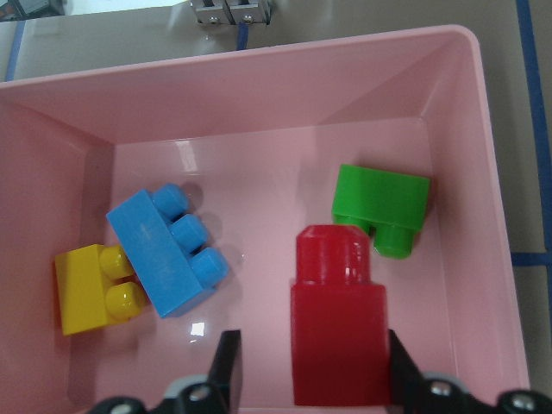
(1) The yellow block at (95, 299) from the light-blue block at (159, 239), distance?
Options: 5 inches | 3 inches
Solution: 3 inches
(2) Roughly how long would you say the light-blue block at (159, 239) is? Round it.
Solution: 4 inches
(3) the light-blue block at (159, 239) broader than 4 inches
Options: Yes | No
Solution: No
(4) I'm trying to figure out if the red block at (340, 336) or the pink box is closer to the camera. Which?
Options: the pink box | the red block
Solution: the red block
